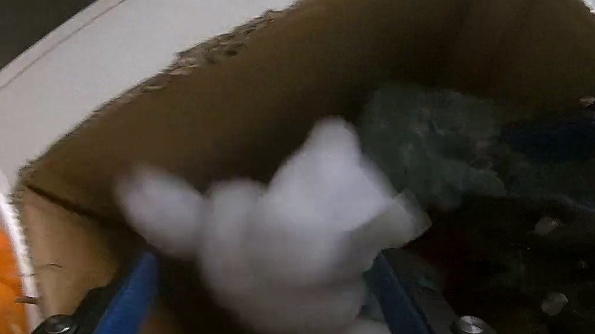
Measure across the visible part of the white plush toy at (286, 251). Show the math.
True size ~ 8.6 cm
Opposite edges: (231, 314), (368, 159)
Apparent size = sqrt((368 - 231)**2 + (314 - 159)**2) = 207 px
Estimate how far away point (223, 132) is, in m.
0.15
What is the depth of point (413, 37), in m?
0.17
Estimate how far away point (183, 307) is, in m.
0.18
